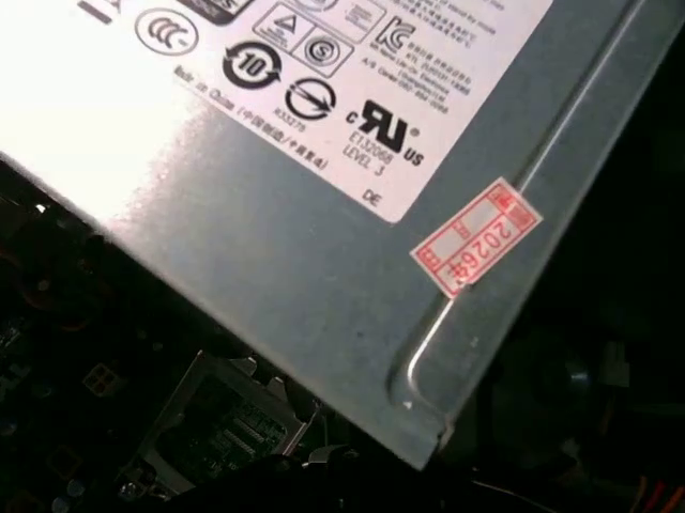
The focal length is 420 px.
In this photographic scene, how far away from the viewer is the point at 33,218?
0.560 ft

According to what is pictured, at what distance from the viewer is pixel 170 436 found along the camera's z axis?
0.17 m

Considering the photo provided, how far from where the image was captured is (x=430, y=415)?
0.04m

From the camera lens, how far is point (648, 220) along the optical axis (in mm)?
124

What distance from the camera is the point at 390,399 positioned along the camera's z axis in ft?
0.14

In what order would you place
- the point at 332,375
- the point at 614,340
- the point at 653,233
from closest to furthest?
the point at 332,375, the point at 653,233, the point at 614,340

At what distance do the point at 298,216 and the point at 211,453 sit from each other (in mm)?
153

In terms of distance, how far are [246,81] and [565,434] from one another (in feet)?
0.67

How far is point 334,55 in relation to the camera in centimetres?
5.1

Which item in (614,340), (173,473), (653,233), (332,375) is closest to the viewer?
(332,375)

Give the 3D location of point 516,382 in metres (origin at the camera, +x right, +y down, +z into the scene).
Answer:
(0.080, 0.055, 0.194)

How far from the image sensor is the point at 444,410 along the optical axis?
41mm

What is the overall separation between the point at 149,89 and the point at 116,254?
0.514 feet

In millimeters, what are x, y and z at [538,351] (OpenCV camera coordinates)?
(92, 42, 198)

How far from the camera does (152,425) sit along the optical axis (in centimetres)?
16.7

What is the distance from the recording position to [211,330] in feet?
0.59

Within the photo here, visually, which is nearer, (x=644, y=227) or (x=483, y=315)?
(x=483, y=315)

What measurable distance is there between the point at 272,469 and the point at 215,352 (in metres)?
0.09

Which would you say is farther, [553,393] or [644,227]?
[553,393]

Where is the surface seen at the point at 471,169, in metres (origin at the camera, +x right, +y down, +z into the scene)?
(0.015, -0.011, 0.049)

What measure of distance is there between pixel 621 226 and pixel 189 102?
0.444 feet

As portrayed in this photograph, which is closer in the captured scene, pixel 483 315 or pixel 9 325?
pixel 483 315

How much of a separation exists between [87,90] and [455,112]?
43 millimetres
